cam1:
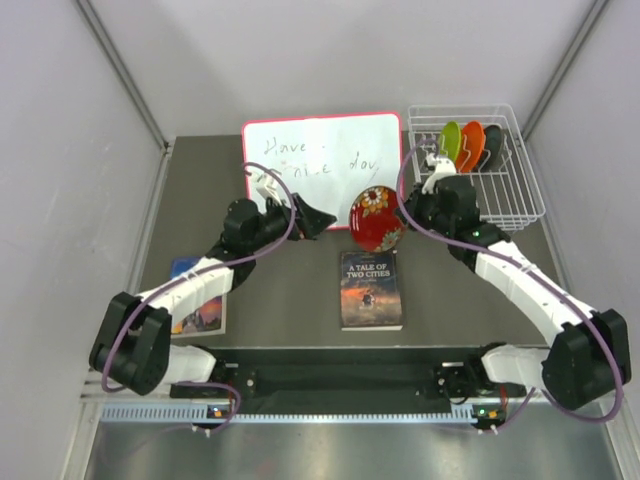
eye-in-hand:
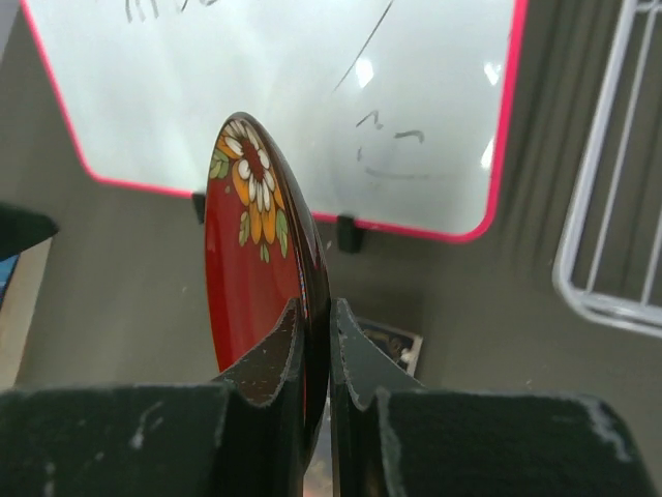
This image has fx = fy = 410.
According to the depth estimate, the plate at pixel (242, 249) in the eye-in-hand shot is 197 millimetres from the camera.
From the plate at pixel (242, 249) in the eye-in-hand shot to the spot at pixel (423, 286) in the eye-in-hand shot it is 163 millimetres.
